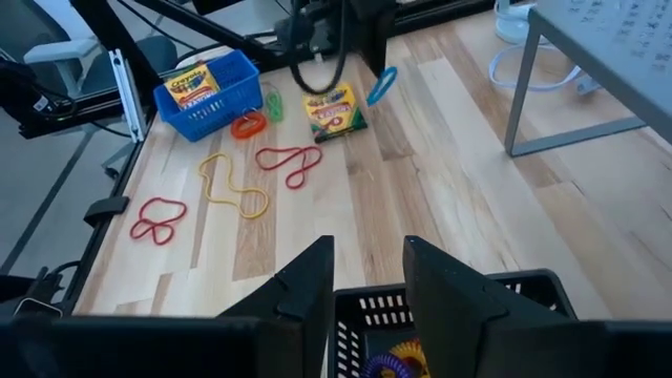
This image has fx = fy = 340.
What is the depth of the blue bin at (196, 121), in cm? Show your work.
Actual size ≈ 14.8 cm
Edges: (164, 120), (259, 73)
Size in pixels = √((259 − 164)² + (120 − 73)²) = 106 px
Depth = focal length × actual size / size in pixels = 340 × 14.8 / 106 = 47.5 cm
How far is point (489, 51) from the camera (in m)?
0.494
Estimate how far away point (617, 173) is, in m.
0.321
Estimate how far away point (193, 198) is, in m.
0.438
